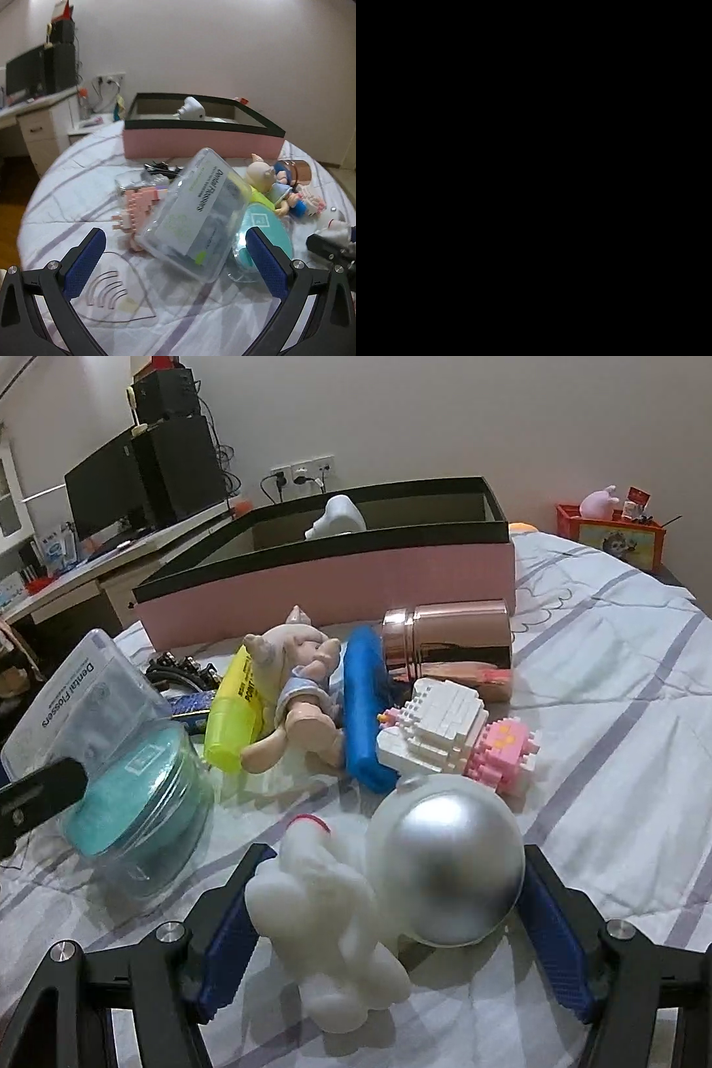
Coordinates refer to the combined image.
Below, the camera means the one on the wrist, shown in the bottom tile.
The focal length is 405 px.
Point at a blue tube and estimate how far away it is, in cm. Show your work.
Position in the image: (365, 707)
Edges: (342, 711), (385, 709)
Size in the image = sqrt((385 - 342)^2 + (711 - 709)^2) = 43 px
Physical size ≈ 1.7 cm
Distance = focal length * physical size / size in the image = 405 * 1.7 / 43 = 16.0 cm
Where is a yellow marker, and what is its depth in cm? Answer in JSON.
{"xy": [237, 714], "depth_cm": 16.4}
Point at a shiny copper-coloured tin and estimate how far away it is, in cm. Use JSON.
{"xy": [453, 641], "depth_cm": 15.5}
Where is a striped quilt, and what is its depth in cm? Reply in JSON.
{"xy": [662, 719], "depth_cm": 14.6}
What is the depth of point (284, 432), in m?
1.044
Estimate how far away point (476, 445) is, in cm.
100.1
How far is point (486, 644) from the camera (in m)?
0.153
